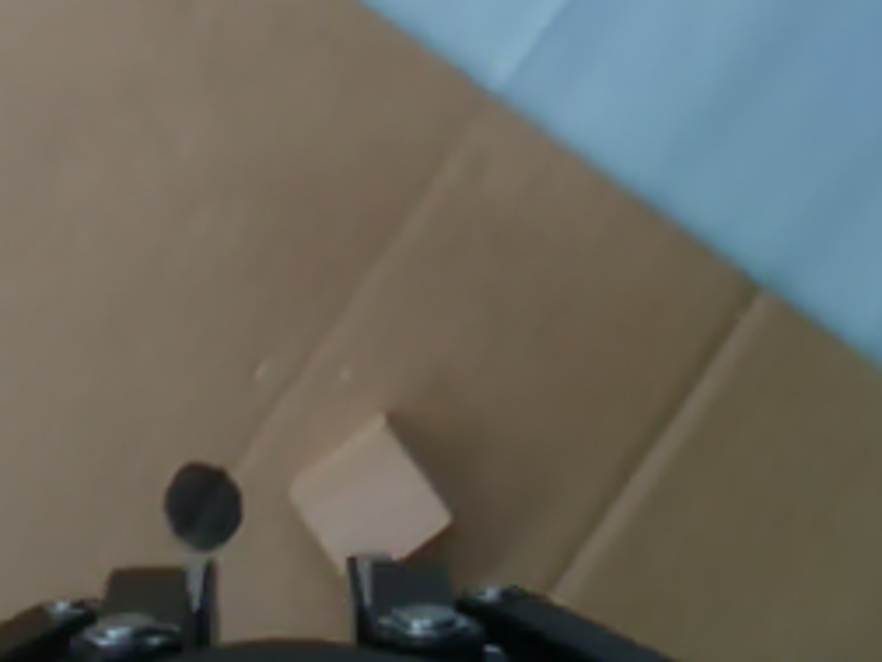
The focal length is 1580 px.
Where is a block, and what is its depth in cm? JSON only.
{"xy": [369, 499], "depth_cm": 39.0}
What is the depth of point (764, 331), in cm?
41.4
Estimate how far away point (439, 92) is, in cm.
42.1
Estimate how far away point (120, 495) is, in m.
0.419
